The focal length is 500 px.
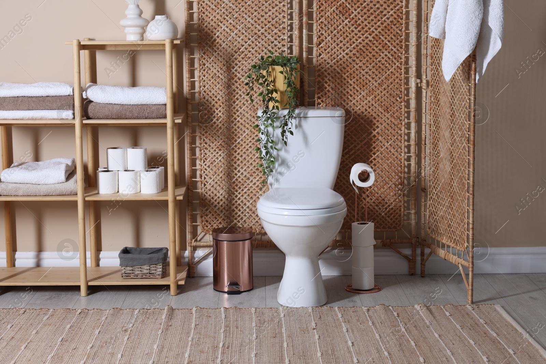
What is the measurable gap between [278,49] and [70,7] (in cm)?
109

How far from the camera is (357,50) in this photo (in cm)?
259

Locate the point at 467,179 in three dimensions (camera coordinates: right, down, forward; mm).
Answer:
(903, -10, 2301)

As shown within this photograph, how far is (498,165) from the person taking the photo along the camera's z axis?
268 centimetres

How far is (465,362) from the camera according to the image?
177cm

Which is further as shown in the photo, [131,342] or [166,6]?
[166,6]

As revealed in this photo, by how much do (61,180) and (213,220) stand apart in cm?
79

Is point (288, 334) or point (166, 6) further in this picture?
point (166, 6)

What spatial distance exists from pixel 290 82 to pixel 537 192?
149 cm

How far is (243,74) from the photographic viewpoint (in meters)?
2.60

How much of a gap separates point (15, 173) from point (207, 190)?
0.94m

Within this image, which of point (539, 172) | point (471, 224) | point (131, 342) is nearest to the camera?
point (131, 342)

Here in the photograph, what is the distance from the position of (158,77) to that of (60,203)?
2.86 ft

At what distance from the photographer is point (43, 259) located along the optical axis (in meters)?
2.71

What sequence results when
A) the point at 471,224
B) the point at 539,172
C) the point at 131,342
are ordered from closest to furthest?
the point at 131,342 → the point at 471,224 → the point at 539,172

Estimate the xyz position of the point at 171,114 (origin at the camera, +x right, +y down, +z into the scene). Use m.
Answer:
(-0.47, -0.31, 2.29)

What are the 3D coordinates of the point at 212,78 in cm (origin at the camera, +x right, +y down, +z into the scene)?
(-32, -54, 260)

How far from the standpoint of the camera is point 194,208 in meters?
2.71

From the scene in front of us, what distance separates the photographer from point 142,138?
2.66 m

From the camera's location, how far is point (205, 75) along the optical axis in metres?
2.59

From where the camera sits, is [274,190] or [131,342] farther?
[274,190]

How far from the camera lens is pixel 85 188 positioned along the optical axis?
2611 mm

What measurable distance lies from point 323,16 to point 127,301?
1.72 meters
